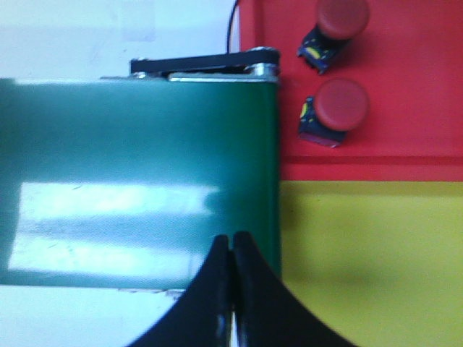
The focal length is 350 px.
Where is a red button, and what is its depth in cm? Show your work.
Position in the image: (341, 103)
Edge pixels: (314, 104), (368, 104)
Span in the image = 368 − 314 = 54 px
Actual span ≈ 3.7 cm
Distance from the camera = focal length × actual span / span in the image = 350 × 3.7 / 54 = 24.0 cm
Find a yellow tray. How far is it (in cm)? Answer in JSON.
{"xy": [373, 249], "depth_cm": 31.1}
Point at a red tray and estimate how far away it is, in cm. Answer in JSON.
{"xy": [406, 58], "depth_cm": 33.4}
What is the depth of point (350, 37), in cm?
25.7
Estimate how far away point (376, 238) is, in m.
0.312
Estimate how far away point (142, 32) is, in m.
0.336
